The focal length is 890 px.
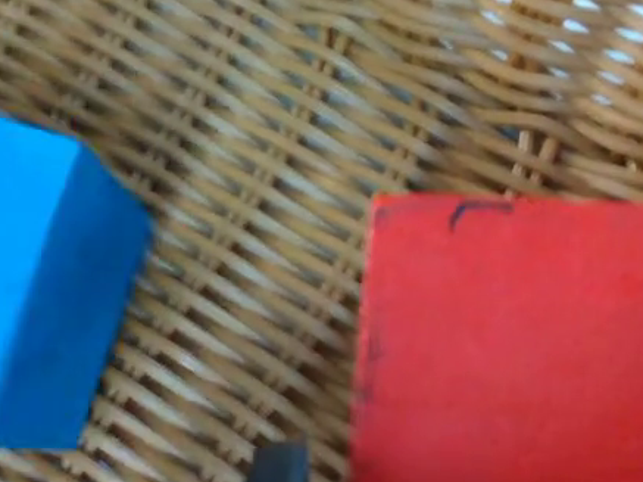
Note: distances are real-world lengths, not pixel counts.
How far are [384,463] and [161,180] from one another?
92 mm

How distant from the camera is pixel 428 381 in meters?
0.12

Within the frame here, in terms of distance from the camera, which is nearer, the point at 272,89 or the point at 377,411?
the point at 377,411

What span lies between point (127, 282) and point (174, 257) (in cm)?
1.2

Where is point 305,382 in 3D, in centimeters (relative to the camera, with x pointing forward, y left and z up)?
(17.4, 0.3, -2.8)

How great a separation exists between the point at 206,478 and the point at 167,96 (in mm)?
81

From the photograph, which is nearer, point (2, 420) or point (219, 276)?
point (2, 420)

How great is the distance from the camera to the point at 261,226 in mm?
184

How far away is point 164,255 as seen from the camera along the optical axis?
0.18 m

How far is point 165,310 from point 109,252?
2.3 centimetres

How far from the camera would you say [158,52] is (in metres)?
0.20

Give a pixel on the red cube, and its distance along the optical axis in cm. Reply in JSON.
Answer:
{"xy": [549, 376], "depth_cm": 12.0}

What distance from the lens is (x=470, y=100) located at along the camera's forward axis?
0.610ft

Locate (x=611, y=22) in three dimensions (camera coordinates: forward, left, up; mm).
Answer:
(160, -50, 38)

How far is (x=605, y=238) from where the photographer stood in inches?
4.89

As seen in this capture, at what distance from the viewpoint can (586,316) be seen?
121mm

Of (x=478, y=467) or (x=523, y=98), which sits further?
(x=523, y=98)

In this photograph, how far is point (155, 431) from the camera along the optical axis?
17.5 cm
